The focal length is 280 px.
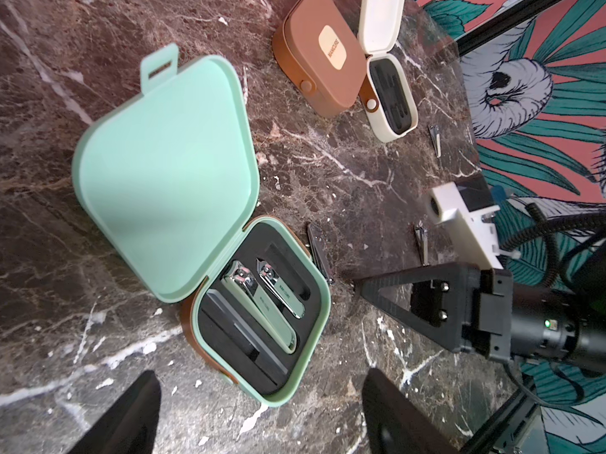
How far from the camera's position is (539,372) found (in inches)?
27.24

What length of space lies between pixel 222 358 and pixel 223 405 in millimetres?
38

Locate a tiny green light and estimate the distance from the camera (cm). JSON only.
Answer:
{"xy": [548, 323], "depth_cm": 25.6}

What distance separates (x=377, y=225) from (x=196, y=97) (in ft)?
0.919

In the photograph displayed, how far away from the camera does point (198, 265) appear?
17.7 centimetres

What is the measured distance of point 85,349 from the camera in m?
0.140

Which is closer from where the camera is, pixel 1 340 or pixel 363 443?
pixel 1 340

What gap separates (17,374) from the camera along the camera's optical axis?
119mm

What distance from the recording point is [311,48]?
0.286m

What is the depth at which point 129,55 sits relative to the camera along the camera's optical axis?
0.181 meters

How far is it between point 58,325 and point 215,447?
0.126 metres

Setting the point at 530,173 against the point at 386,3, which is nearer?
the point at 386,3

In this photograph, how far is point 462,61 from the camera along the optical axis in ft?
2.595

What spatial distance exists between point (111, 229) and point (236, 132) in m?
0.095

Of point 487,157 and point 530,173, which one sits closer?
point 530,173

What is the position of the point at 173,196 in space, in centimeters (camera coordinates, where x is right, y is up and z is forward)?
(-6.9, 1.5, 14.0)

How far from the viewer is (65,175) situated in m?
0.145

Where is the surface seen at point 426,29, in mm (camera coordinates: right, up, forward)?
(241, 374, 612)
